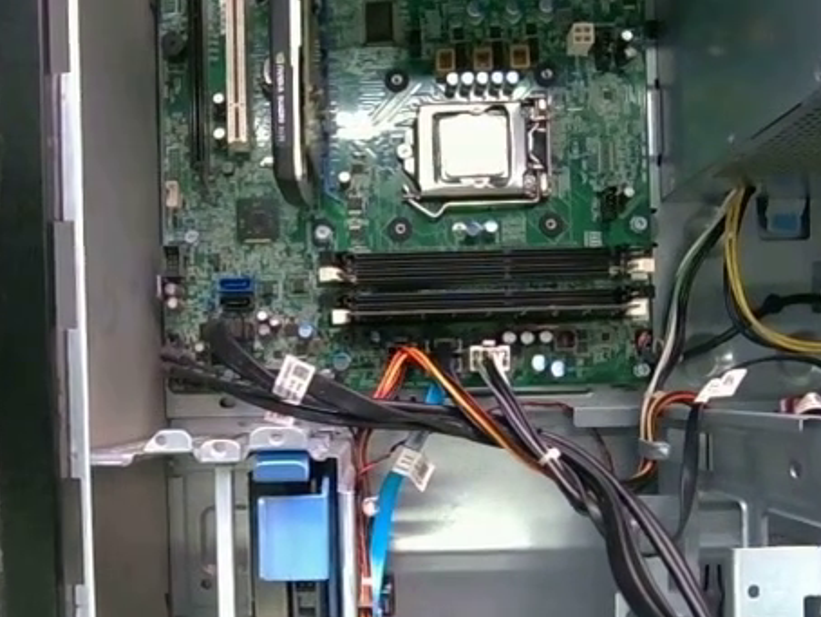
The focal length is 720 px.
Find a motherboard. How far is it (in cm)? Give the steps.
Location: (404, 138)
Edges: (163, 172), (646, 172)
Size in pixels = 646 − 163 = 483 px
Real size ≈ 24.2 cm
Distance = focal length × real size ÷ size in pixels = 720 × 24.2 ÷ 483 = 36.1 cm
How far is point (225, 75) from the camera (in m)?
0.356
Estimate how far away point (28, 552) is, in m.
0.207
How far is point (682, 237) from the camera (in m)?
0.363
